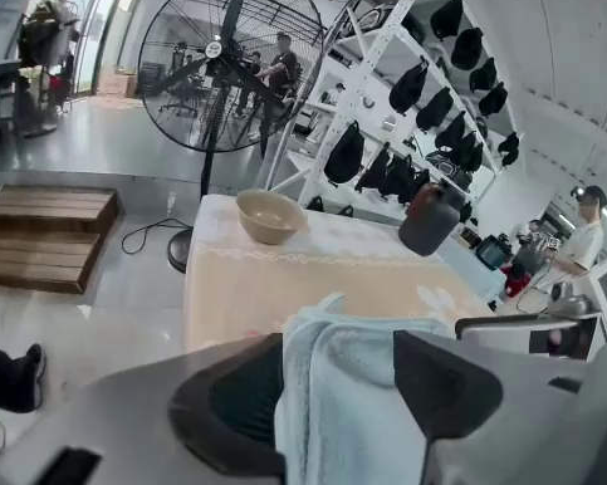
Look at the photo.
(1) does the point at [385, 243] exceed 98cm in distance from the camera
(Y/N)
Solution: N
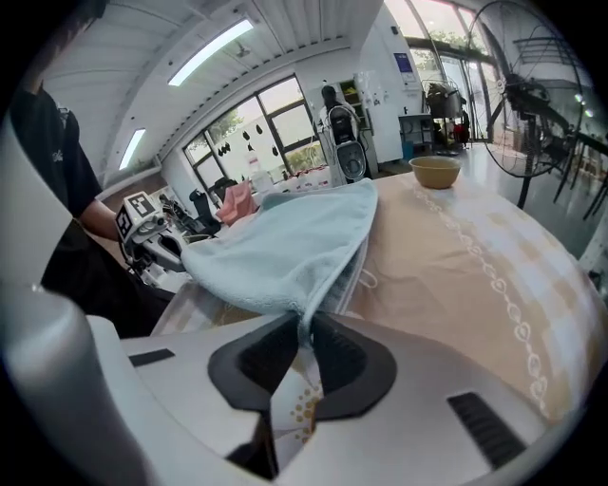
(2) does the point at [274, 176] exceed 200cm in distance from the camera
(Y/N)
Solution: Y
